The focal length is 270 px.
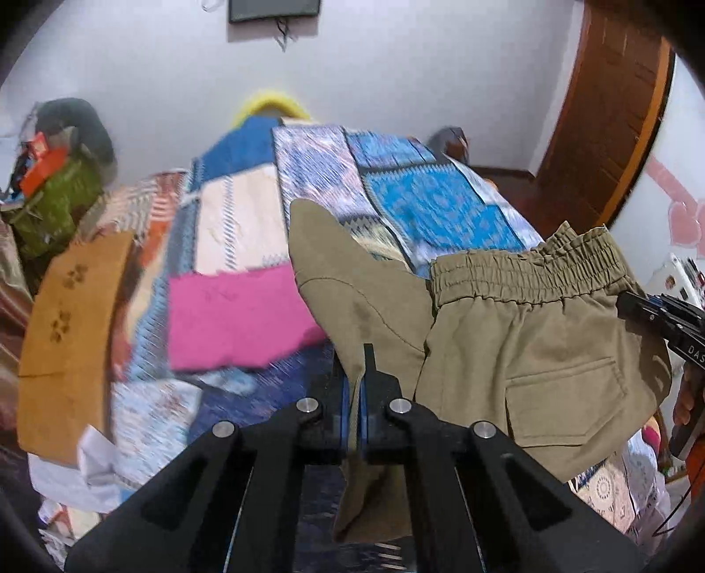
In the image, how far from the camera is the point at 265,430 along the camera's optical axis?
6.3cm

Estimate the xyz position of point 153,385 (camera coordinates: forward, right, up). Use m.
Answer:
(0.233, -0.229, -0.115)

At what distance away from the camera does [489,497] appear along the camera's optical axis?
0.128ft

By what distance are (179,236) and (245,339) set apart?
0.912ft

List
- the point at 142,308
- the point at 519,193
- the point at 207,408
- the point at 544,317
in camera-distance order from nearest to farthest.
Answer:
the point at 544,317, the point at 207,408, the point at 142,308, the point at 519,193

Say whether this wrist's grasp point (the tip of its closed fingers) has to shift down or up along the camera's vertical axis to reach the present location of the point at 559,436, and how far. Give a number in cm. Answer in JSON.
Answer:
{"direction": "down", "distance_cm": 6.3}

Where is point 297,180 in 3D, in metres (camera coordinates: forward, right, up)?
(0.492, -0.109, 0.201)

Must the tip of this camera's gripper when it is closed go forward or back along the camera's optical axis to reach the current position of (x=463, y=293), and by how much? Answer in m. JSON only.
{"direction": "forward", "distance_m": 0.044}

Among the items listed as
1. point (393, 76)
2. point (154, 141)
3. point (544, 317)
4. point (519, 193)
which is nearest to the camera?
point (544, 317)

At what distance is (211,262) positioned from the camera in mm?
402

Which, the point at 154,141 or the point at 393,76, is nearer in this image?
the point at 154,141

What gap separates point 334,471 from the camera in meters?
0.176

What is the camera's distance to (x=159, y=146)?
3.253 ft

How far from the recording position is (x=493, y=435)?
54mm

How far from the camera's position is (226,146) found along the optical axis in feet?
1.719

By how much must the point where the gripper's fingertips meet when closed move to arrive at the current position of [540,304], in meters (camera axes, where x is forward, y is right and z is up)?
(0.038, 0.142, 0.020)

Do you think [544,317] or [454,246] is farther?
[454,246]

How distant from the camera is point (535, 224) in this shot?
4.960 feet

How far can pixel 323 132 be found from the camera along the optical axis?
57.4 centimetres

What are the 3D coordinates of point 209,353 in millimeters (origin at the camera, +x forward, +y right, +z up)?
(285, -173, -83)

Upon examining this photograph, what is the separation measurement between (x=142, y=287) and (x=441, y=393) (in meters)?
0.502

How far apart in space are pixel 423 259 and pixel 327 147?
383 millimetres

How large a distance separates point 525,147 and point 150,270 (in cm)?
252.4

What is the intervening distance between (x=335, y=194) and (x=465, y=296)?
0.389m

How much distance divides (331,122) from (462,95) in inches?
33.56

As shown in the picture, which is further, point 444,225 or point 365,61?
point 365,61

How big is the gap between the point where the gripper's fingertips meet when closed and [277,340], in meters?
0.198
